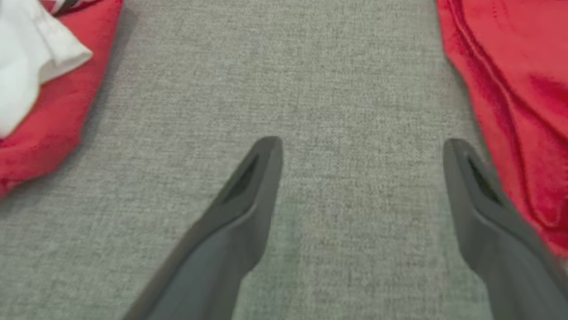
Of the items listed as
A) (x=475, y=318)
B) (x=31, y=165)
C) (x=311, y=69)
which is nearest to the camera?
(x=475, y=318)

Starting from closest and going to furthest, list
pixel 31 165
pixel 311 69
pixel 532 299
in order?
pixel 532 299
pixel 31 165
pixel 311 69

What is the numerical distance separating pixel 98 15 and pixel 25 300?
9.9cm

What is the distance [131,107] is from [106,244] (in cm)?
4.9

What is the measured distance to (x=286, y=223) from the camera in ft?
0.39

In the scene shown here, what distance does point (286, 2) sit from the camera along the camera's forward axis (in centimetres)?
17.2

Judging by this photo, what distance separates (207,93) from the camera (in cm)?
14.8

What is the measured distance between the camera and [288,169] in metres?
0.13

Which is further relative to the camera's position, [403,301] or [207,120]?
[207,120]

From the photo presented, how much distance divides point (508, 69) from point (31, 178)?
15.4cm

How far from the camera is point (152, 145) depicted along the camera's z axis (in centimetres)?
13.9

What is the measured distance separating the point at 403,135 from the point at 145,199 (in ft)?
0.27

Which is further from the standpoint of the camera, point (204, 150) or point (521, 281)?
point (204, 150)

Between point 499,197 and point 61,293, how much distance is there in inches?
4.47

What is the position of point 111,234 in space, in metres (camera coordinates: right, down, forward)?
(-0.048, 0.021, 0.125)

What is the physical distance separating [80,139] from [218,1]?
0.264ft

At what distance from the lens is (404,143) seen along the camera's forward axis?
12.5 cm

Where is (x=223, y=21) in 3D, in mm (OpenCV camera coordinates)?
(-25, -58, 169)

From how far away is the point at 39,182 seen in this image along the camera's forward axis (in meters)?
0.14

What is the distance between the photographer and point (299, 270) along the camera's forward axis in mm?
111

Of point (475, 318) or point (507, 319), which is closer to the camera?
point (507, 319)

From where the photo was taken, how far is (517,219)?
0.07m

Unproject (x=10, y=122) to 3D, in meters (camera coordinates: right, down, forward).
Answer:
(-0.079, -0.011, 0.129)
